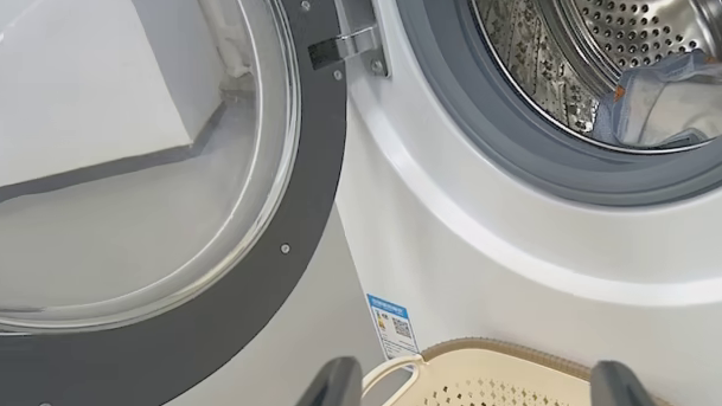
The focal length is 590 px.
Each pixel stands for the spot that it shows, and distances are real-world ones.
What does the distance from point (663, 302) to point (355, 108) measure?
0.998 ft

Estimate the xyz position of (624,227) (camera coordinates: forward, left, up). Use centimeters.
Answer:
(40.8, -19.4, -1.7)

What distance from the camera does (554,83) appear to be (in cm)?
65.0

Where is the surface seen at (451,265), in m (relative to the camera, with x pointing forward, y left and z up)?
(0.539, -0.085, -0.058)

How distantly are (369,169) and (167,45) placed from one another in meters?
0.20

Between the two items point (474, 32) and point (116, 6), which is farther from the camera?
point (474, 32)

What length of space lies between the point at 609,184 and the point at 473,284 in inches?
6.81

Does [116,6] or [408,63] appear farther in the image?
[408,63]

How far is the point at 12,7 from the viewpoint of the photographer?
37.7 cm

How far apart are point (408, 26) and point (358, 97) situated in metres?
0.08

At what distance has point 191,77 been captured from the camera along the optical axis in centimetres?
44.1

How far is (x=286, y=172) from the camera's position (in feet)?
1.58

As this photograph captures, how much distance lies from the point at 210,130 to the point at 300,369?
1.348 feet

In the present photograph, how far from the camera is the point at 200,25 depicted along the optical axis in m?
0.44

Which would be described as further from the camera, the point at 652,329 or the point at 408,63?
the point at 408,63

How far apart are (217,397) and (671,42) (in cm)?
68.5

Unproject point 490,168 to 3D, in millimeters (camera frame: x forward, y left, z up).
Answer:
(476, -107, 29)

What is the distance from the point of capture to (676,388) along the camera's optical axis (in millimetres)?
408

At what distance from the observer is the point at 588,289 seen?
0.44 metres

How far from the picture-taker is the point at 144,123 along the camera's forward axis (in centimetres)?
42.9

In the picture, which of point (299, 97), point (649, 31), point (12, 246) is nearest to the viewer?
point (12, 246)

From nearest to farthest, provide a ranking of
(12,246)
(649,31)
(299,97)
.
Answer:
(12,246) < (299,97) < (649,31)

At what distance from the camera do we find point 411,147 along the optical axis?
1.715 feet
